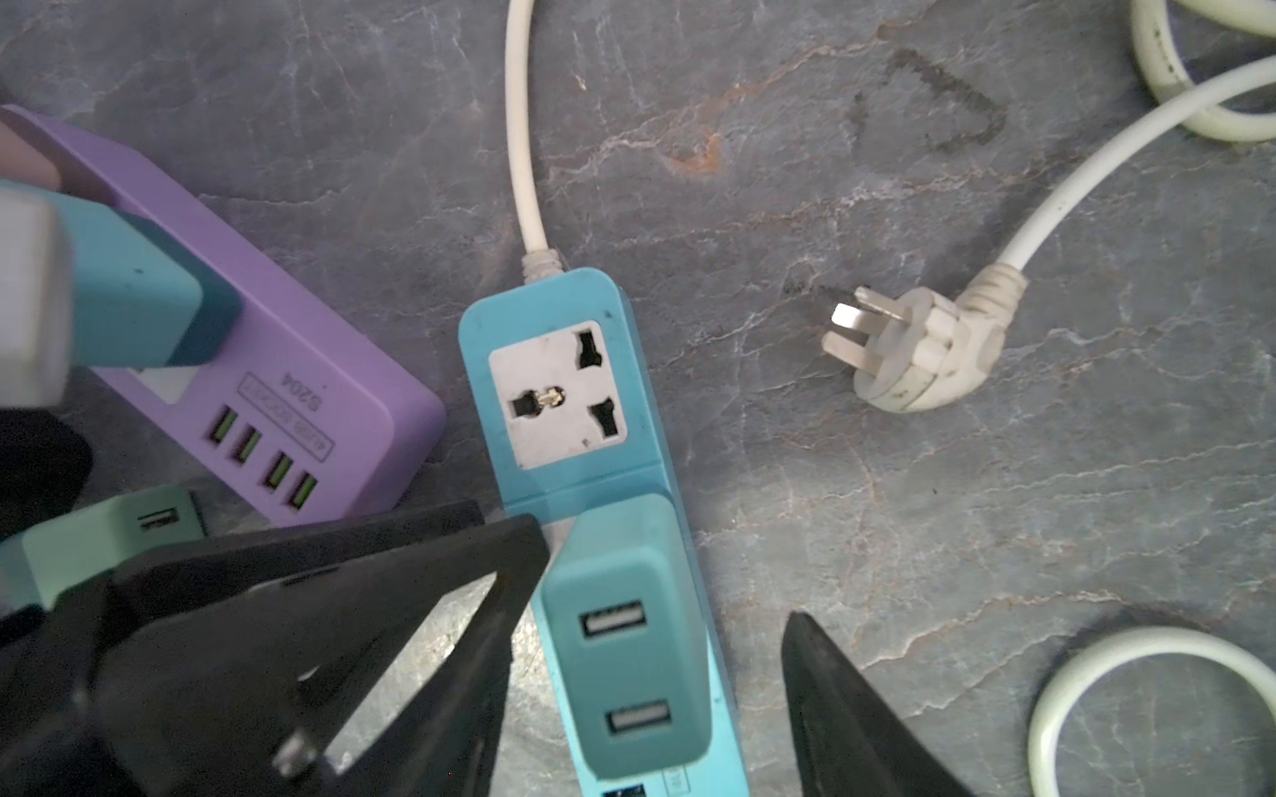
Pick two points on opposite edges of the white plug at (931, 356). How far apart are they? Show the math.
Physical span ~ 3.2 cm
Edges: (919, 287), (941, 405)
Span in pixels = sqrt((941 - 919)**2 + (405 - 287)**2) = 120 px
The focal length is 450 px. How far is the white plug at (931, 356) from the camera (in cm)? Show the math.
Distance from the camera = focal length * physical span / span in pixels = 450 * 3.2 / 120 = 12.0 cm
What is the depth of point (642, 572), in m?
0.082
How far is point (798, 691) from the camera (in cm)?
9.0
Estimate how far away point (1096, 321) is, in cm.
14.7
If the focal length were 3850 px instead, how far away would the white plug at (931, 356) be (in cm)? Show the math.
Distance from the camera = focal length * physical span / span in pixels = 3850 * 3.2 / 120 = 102.7 cm
